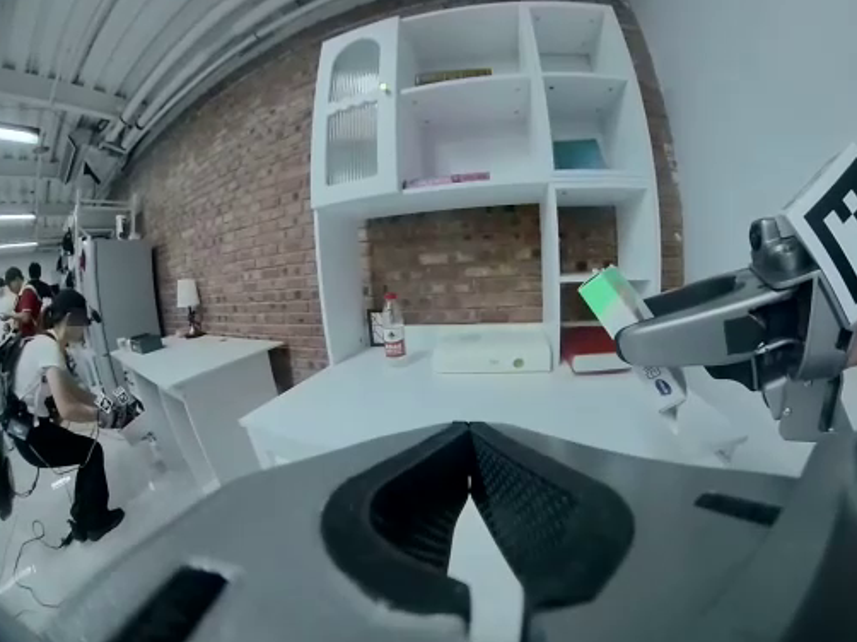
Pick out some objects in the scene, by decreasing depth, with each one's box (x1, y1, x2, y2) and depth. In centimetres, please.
- teal book: [553, 138, 606, 171], 78.8 cm
- plastic bottle: [382, 292, 406, 362], 74.3 cm
- red book: [562, 326, 630, 374], 65.0 cm
- white shelf cabinet: [311, 2, 661, 364], 60.9 cm

